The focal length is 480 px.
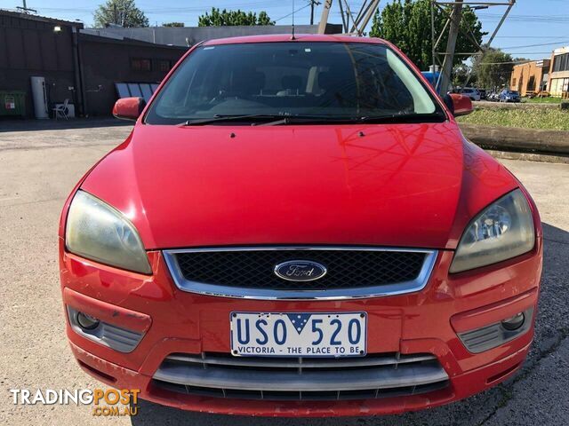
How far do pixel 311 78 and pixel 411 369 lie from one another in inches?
70.2

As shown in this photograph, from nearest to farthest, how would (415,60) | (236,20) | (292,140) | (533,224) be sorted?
1. (533,224)
2. (292,140)
3. (415,60)
4. (236,20)

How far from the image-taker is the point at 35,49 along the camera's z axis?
20.1 metres

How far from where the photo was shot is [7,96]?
750 inches

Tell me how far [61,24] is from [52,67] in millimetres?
1900

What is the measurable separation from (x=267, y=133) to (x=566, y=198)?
15.3 ft

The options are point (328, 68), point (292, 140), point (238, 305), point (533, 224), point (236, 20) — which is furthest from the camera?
point (236, 20)

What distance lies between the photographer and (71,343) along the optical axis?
1740 millimetres

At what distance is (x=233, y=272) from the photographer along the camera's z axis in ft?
4.94

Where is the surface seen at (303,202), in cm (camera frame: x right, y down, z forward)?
(6, -3, 160)

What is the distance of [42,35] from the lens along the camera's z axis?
20.2 m

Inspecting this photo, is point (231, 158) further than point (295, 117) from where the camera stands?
No

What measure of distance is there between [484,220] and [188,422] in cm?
135

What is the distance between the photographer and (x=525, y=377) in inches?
84.7

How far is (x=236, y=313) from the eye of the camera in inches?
58.1

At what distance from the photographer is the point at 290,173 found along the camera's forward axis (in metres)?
1.77

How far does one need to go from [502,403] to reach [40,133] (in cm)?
1478

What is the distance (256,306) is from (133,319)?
41cm

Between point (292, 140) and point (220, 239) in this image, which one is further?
point (292, 140)

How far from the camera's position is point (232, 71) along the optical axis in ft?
9.25

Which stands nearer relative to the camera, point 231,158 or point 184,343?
point 184,343

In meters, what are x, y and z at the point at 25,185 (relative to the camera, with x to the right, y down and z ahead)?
(-3.42, -0.37, 6.29)

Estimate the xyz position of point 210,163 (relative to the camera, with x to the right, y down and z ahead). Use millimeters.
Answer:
(-293, -195, 1883)
